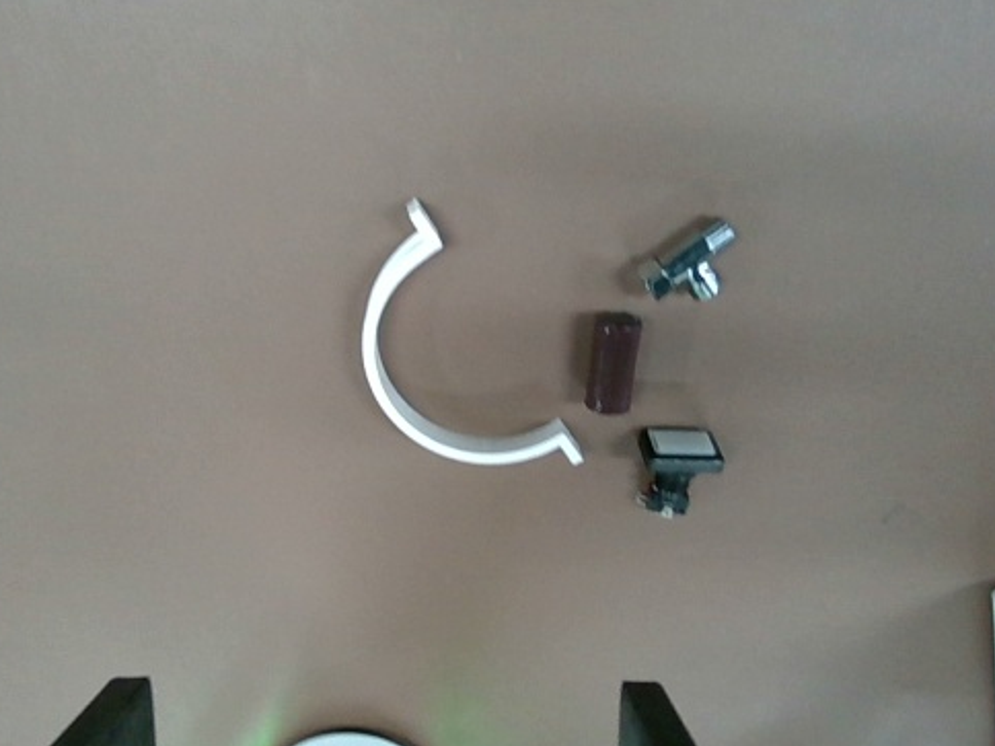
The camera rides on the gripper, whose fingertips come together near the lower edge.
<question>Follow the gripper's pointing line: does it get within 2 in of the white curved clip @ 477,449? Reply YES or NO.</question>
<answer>YES</answer>
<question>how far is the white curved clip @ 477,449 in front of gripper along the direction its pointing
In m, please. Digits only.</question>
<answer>0.379</answer>
